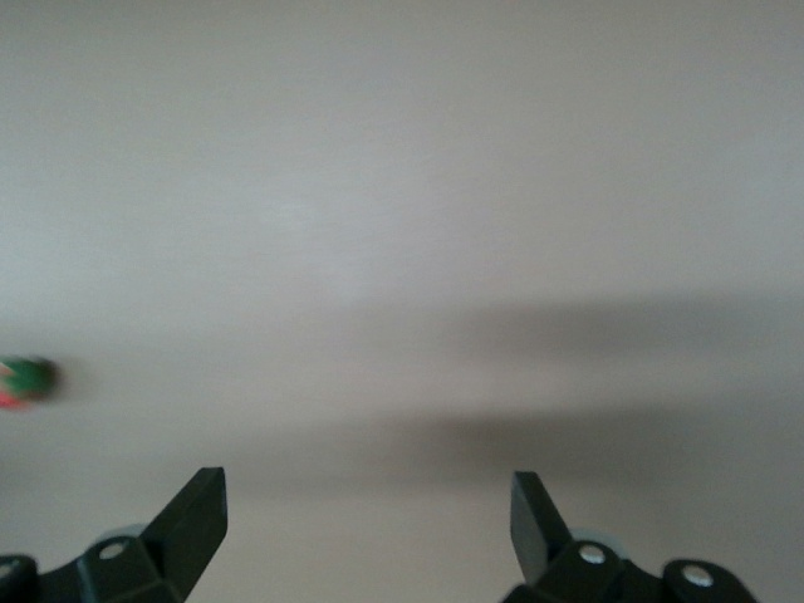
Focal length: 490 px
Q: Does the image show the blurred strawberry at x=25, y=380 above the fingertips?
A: yes
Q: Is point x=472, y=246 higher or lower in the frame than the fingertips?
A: higher
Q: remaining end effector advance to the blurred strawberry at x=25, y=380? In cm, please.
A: 14.4
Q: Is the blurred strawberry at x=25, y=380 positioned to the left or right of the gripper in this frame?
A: left
